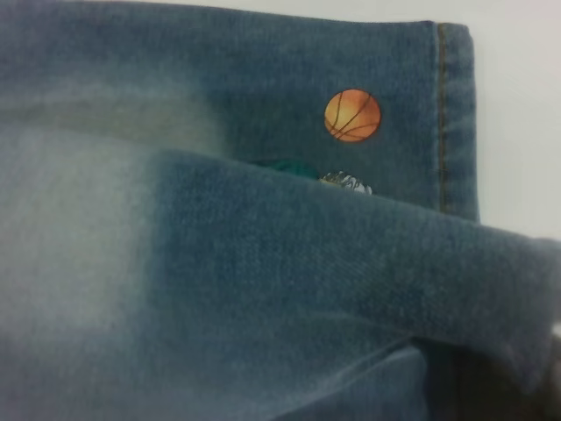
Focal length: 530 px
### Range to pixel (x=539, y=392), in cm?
~11.1 cm

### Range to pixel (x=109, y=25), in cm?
~30.7 cm

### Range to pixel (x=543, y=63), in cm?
~27.2 cm

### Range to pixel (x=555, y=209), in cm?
~25.3 cm

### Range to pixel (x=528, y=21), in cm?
~28.0 cm

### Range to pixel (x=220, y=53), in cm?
~29.4 cm

